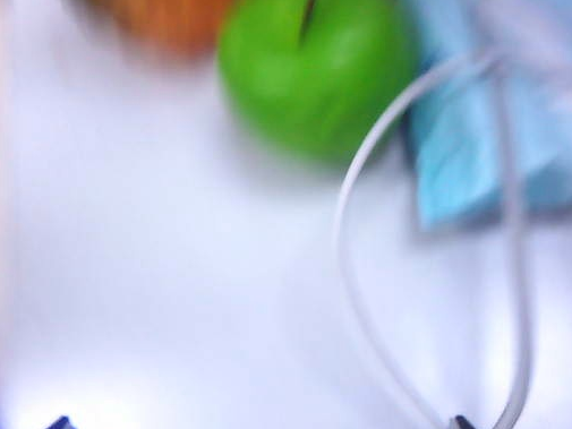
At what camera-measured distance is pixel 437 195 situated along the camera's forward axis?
19.2 cm

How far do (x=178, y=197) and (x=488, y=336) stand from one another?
154mm

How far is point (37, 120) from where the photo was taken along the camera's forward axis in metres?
0.300

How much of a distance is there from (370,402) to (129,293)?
0.386ft

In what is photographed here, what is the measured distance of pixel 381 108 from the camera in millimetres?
194

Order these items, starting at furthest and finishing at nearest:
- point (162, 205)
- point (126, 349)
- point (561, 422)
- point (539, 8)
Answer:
point (162, 205) > point (126, 349) > point (539, 8) > point (561, 422)

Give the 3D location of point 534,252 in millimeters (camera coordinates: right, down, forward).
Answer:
(99, 15, 201)

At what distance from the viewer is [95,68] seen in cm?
30.7

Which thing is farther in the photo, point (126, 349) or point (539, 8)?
point (126, 349)

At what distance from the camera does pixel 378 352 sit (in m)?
0.199

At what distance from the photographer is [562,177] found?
6.85 inches

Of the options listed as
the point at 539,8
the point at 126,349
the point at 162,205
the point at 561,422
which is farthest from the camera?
the point at 162,205

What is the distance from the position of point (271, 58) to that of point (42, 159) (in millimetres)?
160

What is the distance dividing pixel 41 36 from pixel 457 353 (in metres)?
0.305

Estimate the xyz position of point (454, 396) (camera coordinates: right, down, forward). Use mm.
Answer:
(62, 67, 186)

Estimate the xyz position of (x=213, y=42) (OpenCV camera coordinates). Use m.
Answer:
(-0.037, -0.087, 0.265)

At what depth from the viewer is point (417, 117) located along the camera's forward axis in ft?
0.690

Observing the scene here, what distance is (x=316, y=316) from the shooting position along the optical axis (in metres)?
0.211

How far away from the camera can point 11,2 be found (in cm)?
35.7

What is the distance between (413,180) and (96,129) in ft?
0.568

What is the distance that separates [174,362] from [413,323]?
0.100 metres

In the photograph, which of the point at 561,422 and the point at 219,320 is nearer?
the point at 561,422
